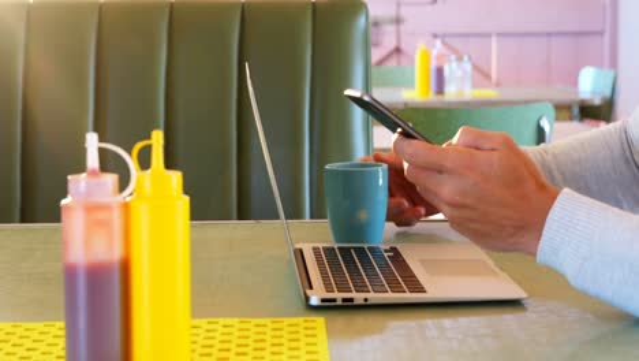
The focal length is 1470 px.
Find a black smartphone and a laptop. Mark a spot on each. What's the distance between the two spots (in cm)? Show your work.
Black smartphone: at (384, 114), depth ≈ 151.8 cm
Laptop: at (388, 263), depth ≈ 163.8 cm
Difference in the image plane ≈ 16.1 cm
Depth difference = 163.8 - 151.8 = 12.0 cm
Total distance = √(difference in the image plane² + depth difference²) = √(16.1² + 12.0²) = 20.1 cm
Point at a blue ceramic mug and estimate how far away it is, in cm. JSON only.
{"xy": [357, 201], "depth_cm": 176.4}
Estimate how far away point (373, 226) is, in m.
1.760
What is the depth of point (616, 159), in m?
1.930
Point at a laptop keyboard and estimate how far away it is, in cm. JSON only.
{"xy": [365, 270], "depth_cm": 160.3}
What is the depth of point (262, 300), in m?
1.525
